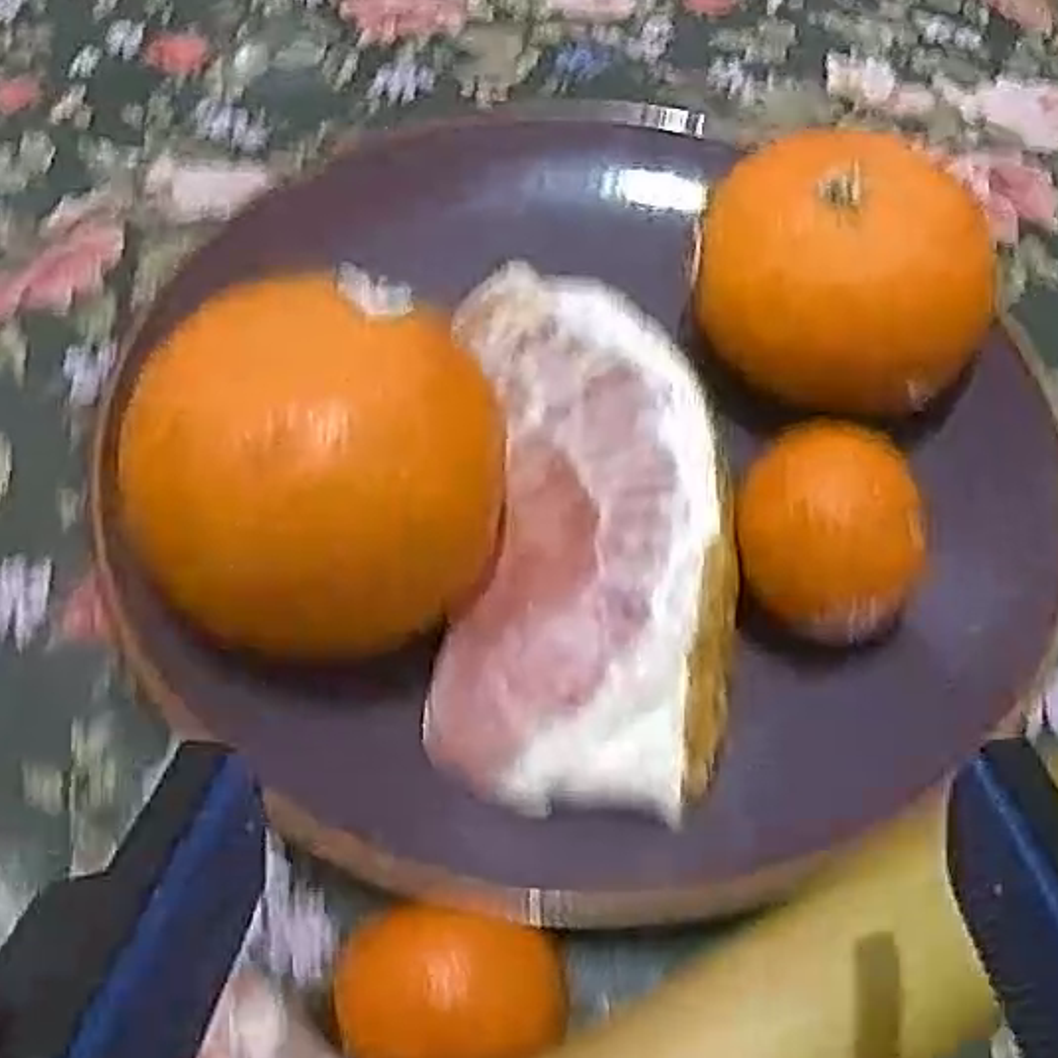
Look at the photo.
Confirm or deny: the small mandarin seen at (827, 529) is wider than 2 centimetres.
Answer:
Yes
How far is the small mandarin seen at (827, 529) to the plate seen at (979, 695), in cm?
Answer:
~4.3 centimetres
